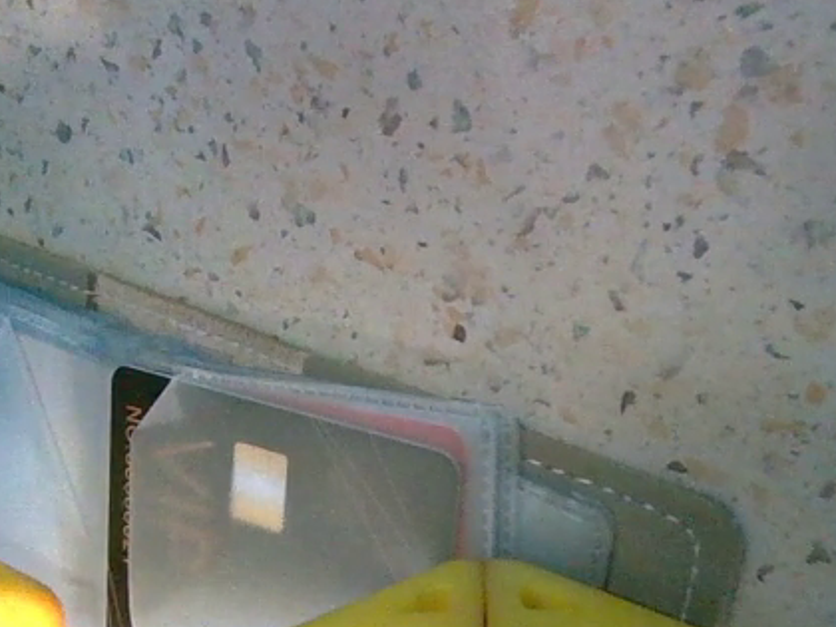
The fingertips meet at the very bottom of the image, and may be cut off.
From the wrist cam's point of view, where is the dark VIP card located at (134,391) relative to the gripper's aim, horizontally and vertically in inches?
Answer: 2 inches to the left and 0 inches up
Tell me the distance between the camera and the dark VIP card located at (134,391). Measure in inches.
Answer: Approximately 5 inches
